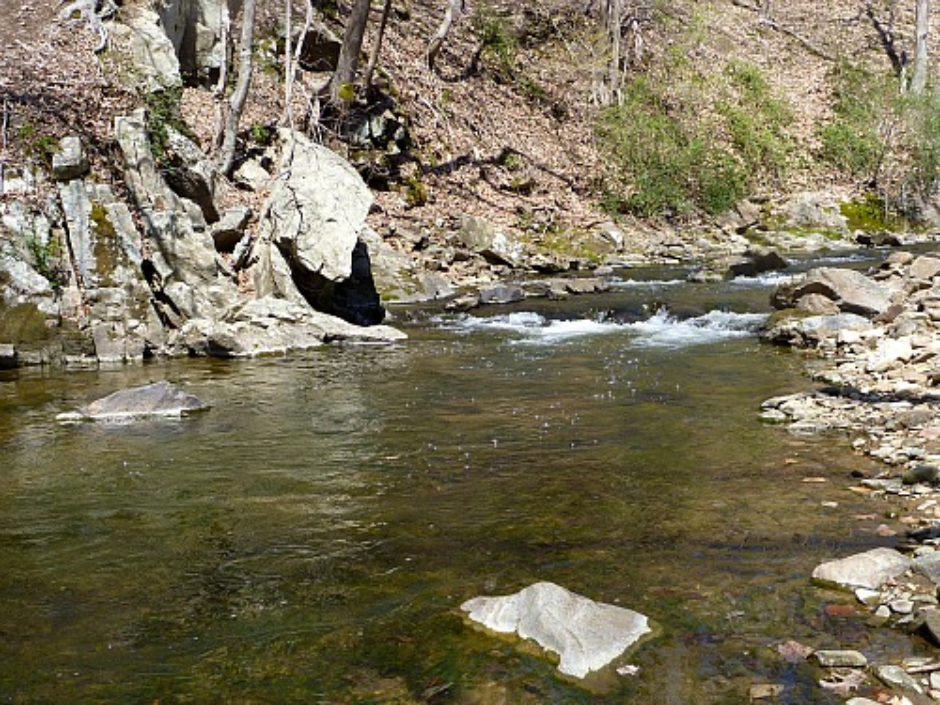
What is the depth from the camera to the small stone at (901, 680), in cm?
390.5
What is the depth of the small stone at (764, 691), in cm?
392.6
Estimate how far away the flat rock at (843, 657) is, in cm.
412.3
